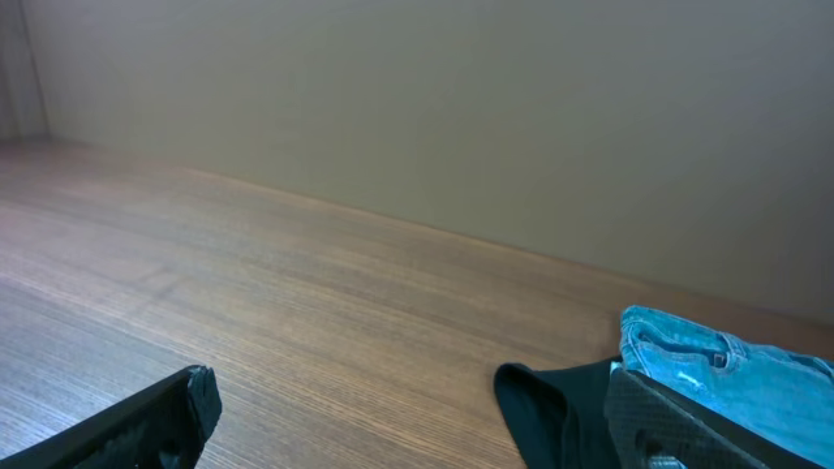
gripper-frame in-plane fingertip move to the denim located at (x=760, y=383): 11in right, 7in down
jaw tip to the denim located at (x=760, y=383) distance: 16in
